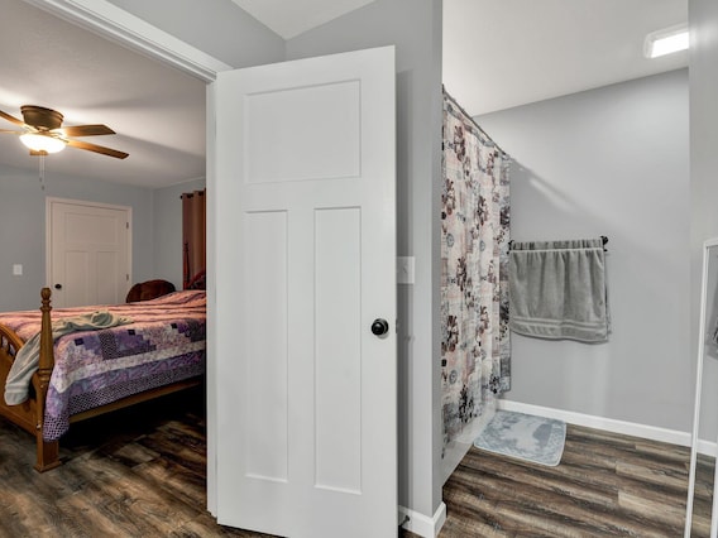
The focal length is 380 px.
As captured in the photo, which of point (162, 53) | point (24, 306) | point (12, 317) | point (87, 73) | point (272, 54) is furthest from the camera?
point (24, 306)

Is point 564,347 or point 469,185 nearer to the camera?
point 469,185

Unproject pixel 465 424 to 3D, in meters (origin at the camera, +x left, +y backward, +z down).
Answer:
(-0.63, -2.27, 0.92)

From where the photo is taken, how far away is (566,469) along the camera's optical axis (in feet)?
6.96

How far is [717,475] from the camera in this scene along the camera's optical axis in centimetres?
96

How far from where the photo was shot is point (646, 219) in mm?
2494

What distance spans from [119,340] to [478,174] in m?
2.62

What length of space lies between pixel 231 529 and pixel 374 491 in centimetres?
70

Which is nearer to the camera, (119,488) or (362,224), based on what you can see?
(362,224)

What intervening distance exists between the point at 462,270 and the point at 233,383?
1.32 m

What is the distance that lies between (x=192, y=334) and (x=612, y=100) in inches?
139

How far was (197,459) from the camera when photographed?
233 centimetres

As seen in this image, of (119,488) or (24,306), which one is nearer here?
(119,488)

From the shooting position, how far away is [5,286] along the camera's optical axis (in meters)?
4.38

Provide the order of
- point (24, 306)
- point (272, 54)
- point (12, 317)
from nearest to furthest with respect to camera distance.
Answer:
point (272, 54) → point (12, 317) → point (24, 306)

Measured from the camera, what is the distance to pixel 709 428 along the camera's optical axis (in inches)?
42.3

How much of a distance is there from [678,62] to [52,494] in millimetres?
4260

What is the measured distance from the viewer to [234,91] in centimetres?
165

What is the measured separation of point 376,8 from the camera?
5.62ft

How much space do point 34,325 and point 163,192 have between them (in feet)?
11.2

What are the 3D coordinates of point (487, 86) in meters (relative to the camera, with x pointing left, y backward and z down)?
(-0.88, -2.62, -1.25)

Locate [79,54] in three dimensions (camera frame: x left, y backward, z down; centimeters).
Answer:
(158, -219, -121)

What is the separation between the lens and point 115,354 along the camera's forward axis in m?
2.56
